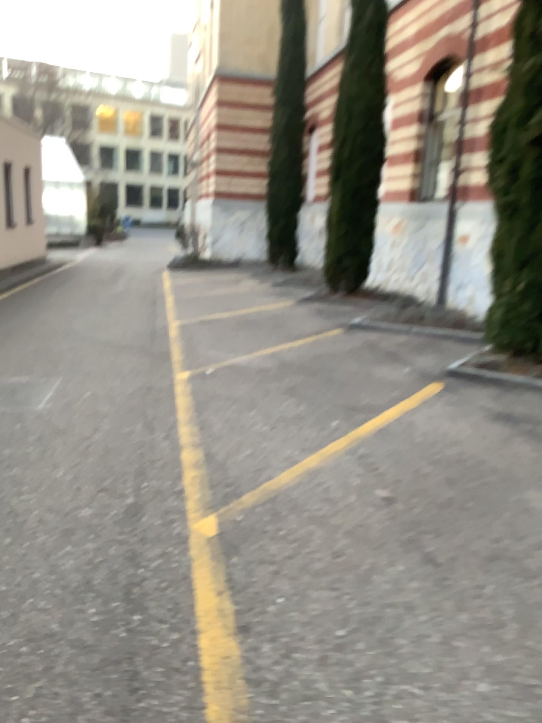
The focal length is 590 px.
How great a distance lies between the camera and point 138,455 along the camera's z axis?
13.1 feet

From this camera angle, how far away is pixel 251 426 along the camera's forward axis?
180 inches

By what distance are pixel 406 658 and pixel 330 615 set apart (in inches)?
14.0

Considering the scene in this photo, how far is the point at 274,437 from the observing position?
4348 millimetres

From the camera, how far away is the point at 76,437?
4.24 m

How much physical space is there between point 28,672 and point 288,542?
1295mm

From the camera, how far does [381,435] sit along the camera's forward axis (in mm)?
4383

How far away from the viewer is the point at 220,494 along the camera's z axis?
345 cm

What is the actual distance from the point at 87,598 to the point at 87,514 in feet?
2.46

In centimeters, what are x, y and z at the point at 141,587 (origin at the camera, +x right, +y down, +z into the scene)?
(-55, 100, 255)

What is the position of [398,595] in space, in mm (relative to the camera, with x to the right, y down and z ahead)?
(548, 1035, 2541)

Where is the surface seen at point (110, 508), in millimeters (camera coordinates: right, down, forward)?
(-869, 841, 3232)

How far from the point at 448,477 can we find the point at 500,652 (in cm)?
157

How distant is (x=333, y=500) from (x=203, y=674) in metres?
1.54

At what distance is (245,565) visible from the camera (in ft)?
8.99

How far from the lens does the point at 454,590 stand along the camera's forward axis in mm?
2596

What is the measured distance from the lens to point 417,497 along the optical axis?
3465 mm

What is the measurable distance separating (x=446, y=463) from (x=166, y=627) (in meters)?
2.28
